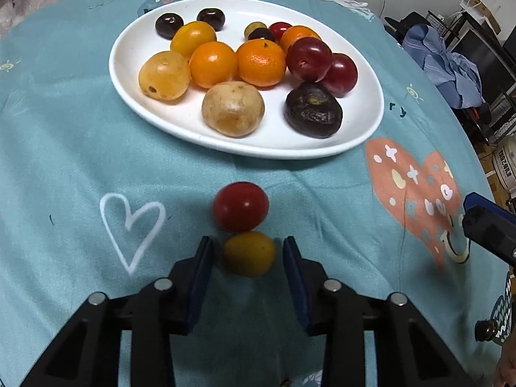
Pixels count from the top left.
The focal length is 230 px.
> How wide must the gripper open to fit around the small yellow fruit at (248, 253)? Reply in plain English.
27mm
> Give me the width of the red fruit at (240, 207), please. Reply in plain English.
About 30mm, judging by the image.
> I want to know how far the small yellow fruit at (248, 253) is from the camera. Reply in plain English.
Around 108mm.
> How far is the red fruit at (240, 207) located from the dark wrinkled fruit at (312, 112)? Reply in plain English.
My estimate is 87mm.
